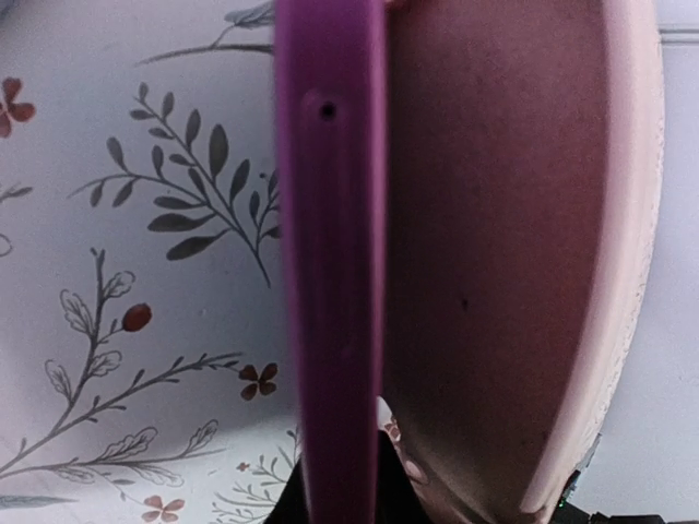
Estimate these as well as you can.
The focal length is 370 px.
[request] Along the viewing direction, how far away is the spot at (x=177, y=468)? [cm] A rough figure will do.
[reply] ~9cm
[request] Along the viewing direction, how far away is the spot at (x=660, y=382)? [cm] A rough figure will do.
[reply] ~44cm
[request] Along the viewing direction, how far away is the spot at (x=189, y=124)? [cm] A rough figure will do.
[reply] ~7cm
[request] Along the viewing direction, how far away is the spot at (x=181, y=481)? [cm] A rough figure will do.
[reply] ~9cm
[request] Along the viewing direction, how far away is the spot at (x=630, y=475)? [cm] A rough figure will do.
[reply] ~47cm
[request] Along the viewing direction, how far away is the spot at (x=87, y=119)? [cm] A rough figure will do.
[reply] ~6cm
